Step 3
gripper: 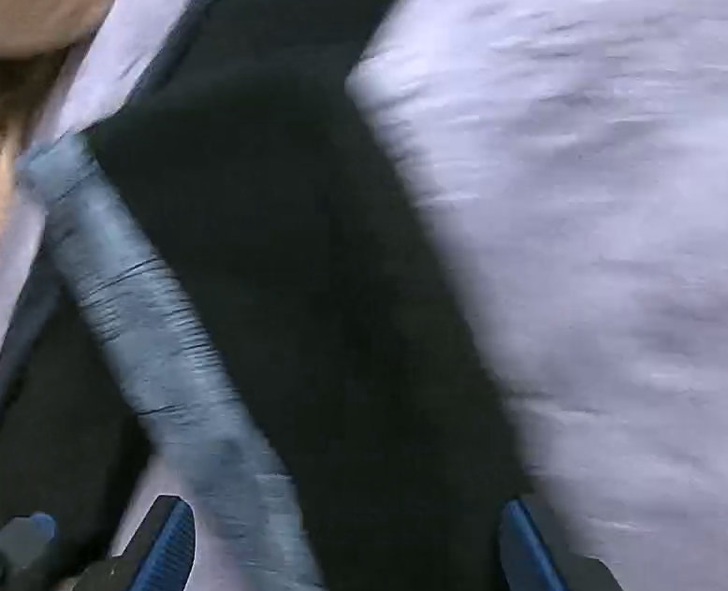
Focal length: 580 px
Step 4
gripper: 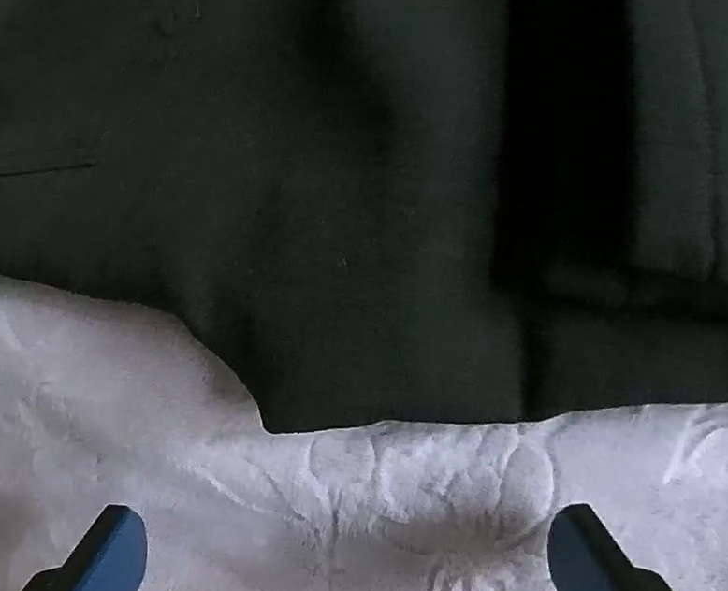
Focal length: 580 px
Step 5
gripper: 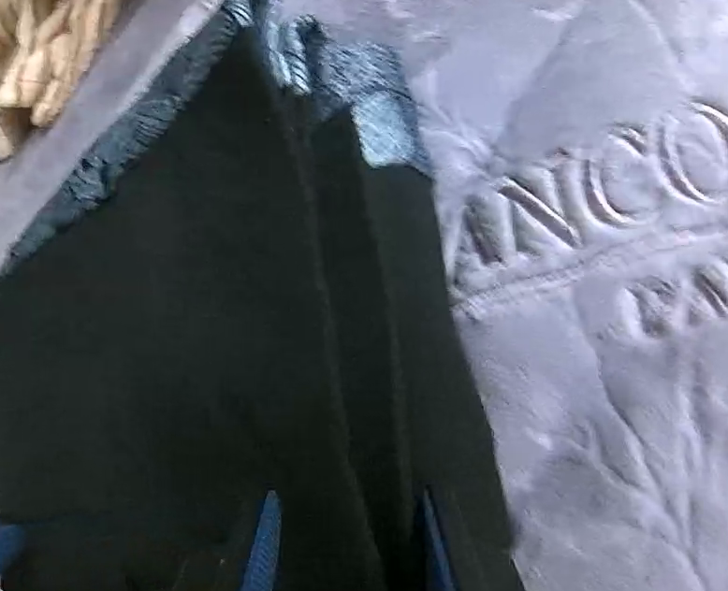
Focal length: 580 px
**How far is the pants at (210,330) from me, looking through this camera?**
15.2 centimetres

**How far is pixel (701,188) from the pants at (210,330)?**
13.4 centimetres

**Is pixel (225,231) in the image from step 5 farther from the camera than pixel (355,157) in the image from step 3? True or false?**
False

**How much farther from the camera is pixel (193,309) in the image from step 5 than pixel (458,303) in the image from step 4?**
4.4 centimetres

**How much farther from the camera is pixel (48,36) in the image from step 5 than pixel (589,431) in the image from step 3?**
25.5 centimetres

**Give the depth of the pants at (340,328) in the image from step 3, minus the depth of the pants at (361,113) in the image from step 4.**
5.9 centimetres

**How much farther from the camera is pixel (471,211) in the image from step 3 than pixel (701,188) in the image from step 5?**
4.6 centimetres

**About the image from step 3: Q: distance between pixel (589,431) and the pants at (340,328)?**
8.4 centimetres

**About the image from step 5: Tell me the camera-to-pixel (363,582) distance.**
10.5 centimetres

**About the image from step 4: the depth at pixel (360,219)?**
12.3 centimetres

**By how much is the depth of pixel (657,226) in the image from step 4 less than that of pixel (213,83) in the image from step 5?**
6.9 centimetres

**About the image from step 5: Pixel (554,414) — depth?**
14.1 centimetres

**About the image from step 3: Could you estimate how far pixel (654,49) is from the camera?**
15.0 centimetres

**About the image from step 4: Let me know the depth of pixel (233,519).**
14.5 centimetres

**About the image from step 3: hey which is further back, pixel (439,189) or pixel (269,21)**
Pixel (269,21)

